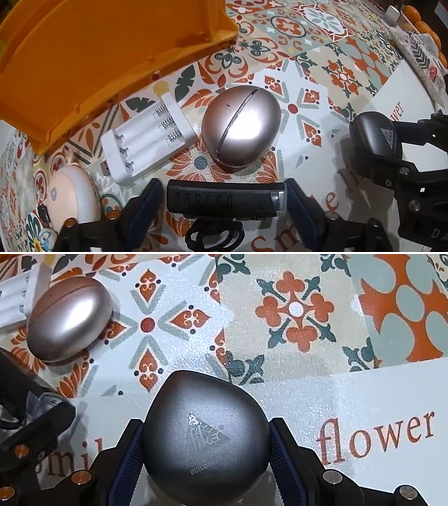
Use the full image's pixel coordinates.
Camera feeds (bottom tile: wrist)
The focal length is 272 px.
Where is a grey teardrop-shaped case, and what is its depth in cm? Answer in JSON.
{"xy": [207, 445], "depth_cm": 9.7}
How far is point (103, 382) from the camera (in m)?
0.159
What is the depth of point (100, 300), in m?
0.150
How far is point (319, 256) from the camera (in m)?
0.169
